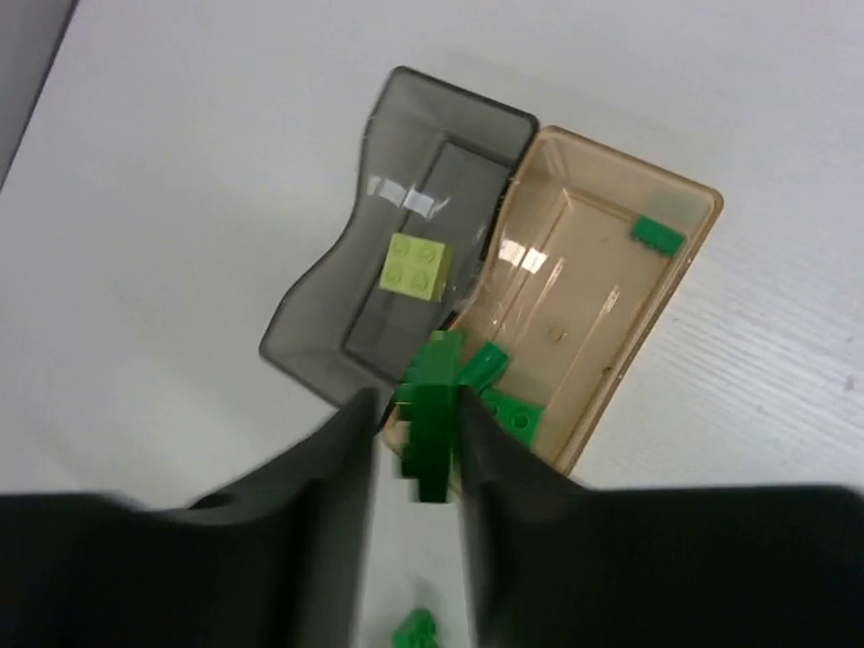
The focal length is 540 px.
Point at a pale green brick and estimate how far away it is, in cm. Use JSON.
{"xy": [415, 270], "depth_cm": 28.9}
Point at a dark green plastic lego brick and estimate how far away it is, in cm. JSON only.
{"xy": [655, 235], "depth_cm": 25.9}
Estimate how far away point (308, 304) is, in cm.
28.2
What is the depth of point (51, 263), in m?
0.422
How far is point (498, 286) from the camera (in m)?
0.292
